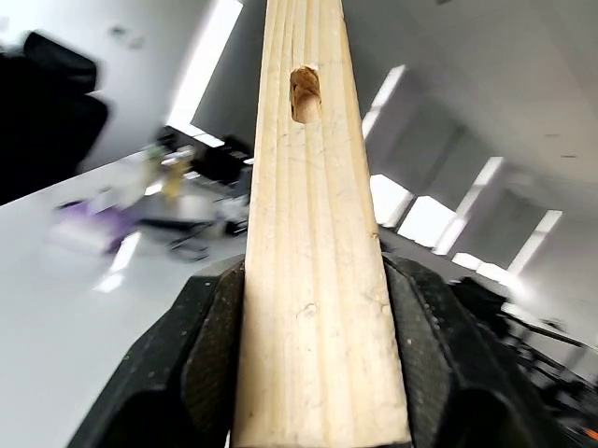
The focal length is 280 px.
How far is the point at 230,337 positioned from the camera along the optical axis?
0.07 metres

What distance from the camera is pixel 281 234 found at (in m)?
0.09

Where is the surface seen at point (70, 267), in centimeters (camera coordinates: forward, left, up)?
(45.7, 38.4, -3.9)

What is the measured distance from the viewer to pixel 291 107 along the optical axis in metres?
0.11

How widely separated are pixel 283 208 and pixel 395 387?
0.191ft

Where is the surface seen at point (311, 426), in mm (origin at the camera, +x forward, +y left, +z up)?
(64, 0, -41)

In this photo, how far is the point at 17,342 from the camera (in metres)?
0.29

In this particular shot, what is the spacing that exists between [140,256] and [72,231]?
0.12 metres

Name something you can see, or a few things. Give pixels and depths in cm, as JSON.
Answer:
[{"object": "upright wooden leg", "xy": [318, 233], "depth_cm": 8.5}]

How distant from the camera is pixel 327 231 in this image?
0.09 metres

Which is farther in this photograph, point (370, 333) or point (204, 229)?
point (204, 229)

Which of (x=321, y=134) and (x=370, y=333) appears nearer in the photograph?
(x=370, y=333)

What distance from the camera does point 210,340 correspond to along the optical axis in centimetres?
6.2

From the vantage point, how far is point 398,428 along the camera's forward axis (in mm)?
62

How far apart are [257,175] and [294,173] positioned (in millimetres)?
13

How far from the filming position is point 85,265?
0.48 meters

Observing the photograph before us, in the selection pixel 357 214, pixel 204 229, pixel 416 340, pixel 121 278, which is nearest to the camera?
pixel 416 340
